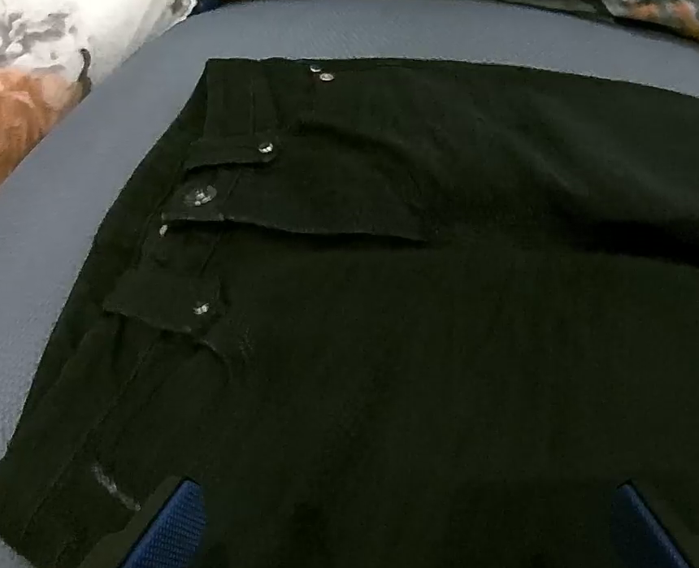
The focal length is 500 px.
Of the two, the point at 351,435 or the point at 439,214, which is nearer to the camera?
the point at 351,435

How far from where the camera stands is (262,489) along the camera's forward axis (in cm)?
16.2

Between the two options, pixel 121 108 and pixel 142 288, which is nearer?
pixel 142 288

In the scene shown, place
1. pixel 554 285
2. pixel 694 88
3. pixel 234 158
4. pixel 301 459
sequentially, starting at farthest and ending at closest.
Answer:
pixel 694 88
pixel 234 158
pixel 554 285
pixel 301 459

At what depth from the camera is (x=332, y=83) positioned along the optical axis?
13.28 inches

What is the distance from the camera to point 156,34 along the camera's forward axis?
501 millimetres

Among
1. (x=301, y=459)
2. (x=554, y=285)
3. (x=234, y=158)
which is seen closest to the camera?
(x=301, y=459)

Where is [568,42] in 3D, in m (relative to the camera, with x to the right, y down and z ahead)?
(0.192, -0.226, 0.387)

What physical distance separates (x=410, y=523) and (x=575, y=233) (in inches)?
6.20

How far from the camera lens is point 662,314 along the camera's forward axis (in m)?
0.19

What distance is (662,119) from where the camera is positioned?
0.969ft

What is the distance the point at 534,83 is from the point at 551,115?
0.05 meters

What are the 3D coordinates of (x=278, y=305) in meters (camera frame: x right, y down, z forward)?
(-0.030, 0.009, 0.213)

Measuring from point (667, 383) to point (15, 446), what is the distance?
0.28 m

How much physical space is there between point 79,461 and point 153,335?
0.212ft

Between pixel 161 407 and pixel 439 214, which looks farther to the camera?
pixel 439 214

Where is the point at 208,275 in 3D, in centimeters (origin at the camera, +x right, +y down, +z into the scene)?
(-6.6, -0.5, 23.0)

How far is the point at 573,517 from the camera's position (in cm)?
14.2

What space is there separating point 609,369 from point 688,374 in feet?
0.12

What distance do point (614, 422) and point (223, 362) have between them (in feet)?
0.51

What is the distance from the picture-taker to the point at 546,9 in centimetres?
45.1

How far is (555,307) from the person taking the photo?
7.82 inches

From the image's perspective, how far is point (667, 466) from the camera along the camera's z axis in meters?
0.15
